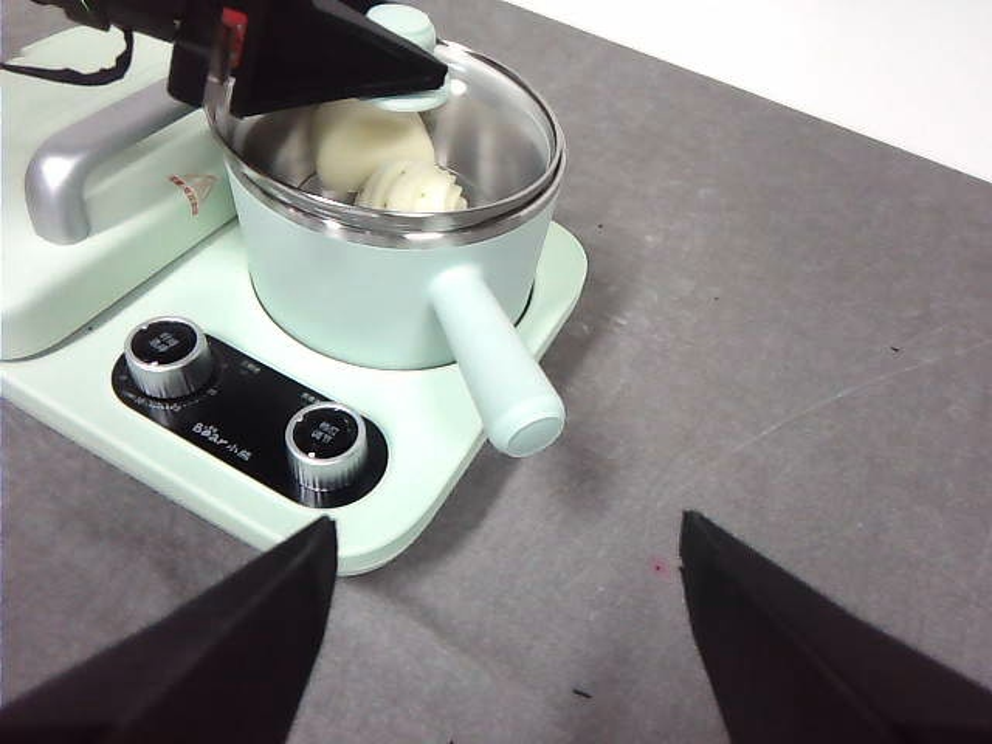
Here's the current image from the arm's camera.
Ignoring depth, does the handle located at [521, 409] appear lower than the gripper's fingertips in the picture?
No.
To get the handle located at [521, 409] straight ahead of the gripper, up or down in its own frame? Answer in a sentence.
Shift down.
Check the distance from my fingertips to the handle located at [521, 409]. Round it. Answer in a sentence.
The gap is 14 cm.
